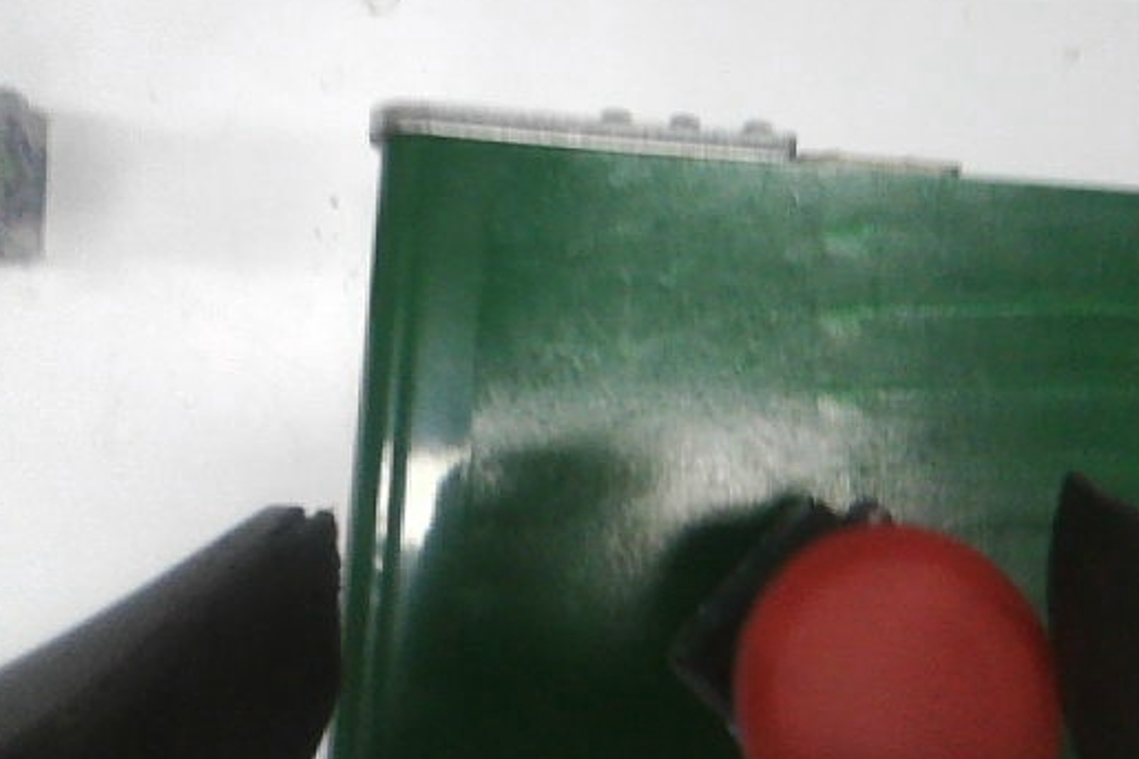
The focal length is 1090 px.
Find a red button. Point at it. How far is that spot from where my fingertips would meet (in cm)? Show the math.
Where the fingertips would meet: pixel (692, 639), depth ≈ 11.6 cm
Red button: pixel (894, 671), depth ≈ 11.6 cm
Forward = object depth - fingertip depth = 11.6 - 11.6 = 0.0 cm
Right of the fingertips ≈ 2.1 cm
Down from the fingertips ≈ 0.3 cm
Distance = √(forward² + right² + down²) = √(0.0² + 2.1² + 0.3²) = 2.1 cm
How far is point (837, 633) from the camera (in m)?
0.12
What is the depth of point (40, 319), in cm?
25.7
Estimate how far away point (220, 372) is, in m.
0.26
